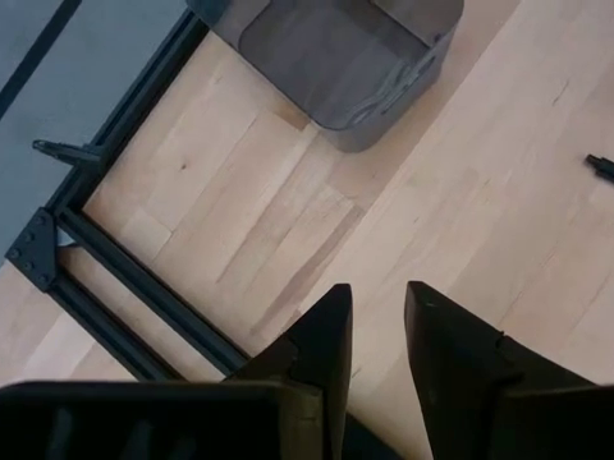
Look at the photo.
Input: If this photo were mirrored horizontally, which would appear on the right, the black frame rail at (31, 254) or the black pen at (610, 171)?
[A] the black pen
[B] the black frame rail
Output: B
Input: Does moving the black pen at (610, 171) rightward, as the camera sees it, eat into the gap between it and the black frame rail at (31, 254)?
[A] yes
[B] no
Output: B
